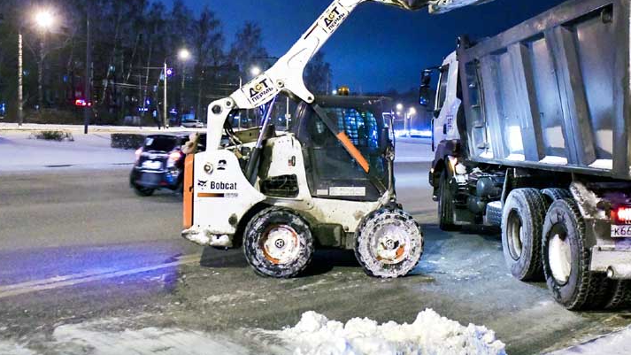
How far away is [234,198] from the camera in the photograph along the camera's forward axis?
8328mm

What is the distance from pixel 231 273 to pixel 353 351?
417 cm

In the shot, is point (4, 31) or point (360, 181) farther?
point (4, 31)

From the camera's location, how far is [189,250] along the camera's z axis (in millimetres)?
10018

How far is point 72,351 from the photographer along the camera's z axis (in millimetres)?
5494

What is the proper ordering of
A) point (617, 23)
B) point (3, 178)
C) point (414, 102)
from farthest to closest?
point (3, 178), point (414, 102), point (617, 23)

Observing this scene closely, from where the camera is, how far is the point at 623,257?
6320 millimetres

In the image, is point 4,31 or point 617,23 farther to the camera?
point 4,31

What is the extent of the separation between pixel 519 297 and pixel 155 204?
31.4 feet

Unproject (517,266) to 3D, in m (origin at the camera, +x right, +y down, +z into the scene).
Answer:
(2.44, 1.08, 8.53)

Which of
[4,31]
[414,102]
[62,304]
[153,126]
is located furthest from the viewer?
[153,126]

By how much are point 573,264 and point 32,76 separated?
64.2 meters

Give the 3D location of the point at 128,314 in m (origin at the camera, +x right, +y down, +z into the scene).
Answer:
(-1.70, 1.25, 6.63)

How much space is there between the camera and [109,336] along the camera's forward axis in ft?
19.4

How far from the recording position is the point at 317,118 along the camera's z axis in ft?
28.3

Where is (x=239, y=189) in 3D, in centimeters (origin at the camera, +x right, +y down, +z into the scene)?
(-87, 14, 833)

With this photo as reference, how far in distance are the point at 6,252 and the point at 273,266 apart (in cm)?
381

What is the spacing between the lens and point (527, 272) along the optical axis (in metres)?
8.20

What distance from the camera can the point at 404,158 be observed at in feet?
124

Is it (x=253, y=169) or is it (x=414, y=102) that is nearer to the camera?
(x=253, y=169)

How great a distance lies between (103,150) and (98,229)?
23240 mm

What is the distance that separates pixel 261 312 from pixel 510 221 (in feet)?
12.4

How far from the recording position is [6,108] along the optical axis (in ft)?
218
